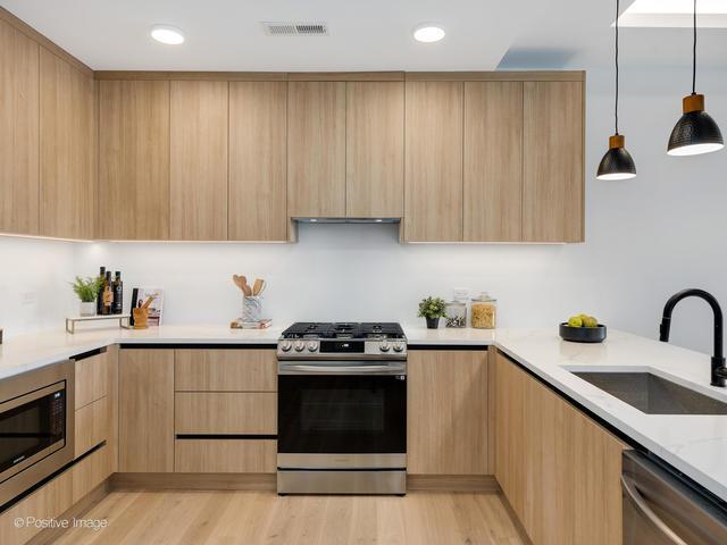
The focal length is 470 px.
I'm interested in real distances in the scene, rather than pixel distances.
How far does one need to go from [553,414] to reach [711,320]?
219 centimetres

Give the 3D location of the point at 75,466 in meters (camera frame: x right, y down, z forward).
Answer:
(-1.44, 0.97, 2.34)

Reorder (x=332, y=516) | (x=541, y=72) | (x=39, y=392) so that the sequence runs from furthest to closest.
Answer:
(x=541, y=72)
(x=332, y=516)
(x=39, y=392)

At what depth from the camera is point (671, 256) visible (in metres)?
3.21

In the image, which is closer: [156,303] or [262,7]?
[262,7]

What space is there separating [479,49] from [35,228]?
8.54ft

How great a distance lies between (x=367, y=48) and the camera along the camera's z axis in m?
2.62

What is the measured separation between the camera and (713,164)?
317 centimetres

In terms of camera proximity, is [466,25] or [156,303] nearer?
[466,25]

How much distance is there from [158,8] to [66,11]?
1.48ft

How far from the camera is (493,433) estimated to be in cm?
267

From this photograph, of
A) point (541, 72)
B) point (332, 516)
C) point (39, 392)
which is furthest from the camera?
point (541, 72)

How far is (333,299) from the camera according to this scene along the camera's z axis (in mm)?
3281

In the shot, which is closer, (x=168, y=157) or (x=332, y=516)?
(x=332, y=516)

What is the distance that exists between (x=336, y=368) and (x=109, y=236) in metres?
1.67

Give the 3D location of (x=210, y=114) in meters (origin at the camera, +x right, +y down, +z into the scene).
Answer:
(-0.96, -1.00, 2.94)

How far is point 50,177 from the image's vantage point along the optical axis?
257cm

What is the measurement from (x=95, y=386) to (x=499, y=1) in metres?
2.80

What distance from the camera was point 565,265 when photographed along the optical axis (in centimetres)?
324

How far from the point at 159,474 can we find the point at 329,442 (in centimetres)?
102

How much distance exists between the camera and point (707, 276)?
3191mm

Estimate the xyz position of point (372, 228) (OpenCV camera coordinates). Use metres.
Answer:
(0.06, -0.31, 3.28)

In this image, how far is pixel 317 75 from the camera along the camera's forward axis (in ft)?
9.61
